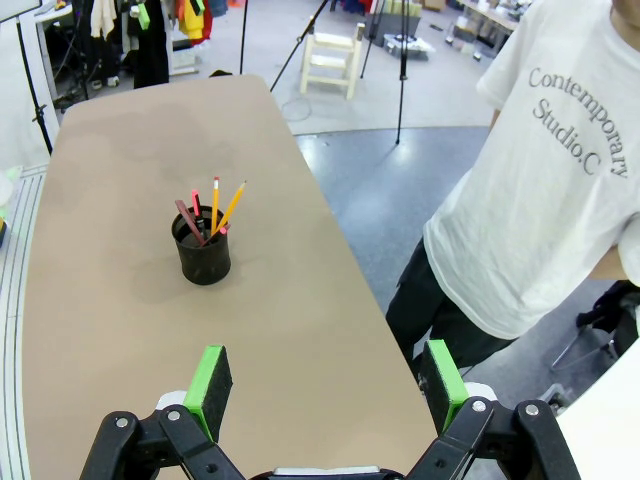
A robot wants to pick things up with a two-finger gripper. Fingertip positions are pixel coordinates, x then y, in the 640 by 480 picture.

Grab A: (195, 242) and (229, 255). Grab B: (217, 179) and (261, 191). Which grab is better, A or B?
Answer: A

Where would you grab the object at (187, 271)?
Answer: [[203, 200], [241, 220]]

